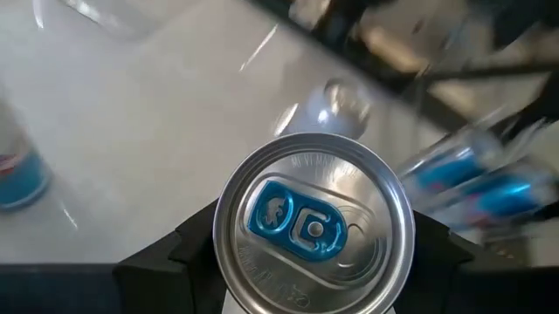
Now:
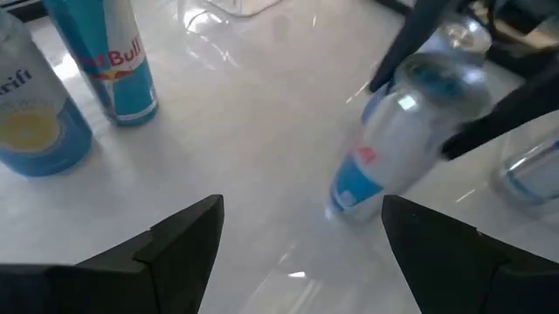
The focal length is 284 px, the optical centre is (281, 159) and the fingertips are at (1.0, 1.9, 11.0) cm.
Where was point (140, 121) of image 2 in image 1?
[28, 204]
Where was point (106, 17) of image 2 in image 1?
out of view
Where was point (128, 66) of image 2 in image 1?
[12, 163]
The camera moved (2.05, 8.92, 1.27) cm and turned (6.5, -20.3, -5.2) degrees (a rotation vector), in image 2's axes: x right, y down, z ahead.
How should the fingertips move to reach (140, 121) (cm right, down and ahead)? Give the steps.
Same point in image 1: (28, 204)
Lens distortion: small
Without the rotation = (28, 204) rotated by (-6.5, 20.3, 5.2) degrees = (163, 210)
Parallax in y = 210 - 121 = 89 px
Pixels from centre = 210 - 159 = 51 px
Depth = (focal length · move down - pixels from centre · move ahead) / parallax = (284 · 8.92 - 51 · 1.27) / 89 = (2533.28 - 64.77) / 89 = 2468.51 / 89 = 27.7 cm
Right of the camera ≈ -13.9 cm
Down from the camera ≈ -3.7 cm
Offset = (right, down, depth) - fingertips = (-13.9, -3.7, 27.7) - (1.0, 1.9, 11.0) = (-14.9, -5.6, 16.7) cm
Would the fingertips close on that exact spot? no
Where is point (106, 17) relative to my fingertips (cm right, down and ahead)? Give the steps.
Same point in image 1: out of view, so can't triangulate
Depth by eye ≈ 18.9 cm
Right of the camera ≈ -11.8 cm
Down from the camera ≈ -9.6 cm
Offset = (right, down, depth) - fingertips = (-11.8, -9.6, 18.9) - (1.0, 1.9, 11.0) = (-12.8, -11.5, 7.9) cm
Would the fingertips close on that exact spot? no
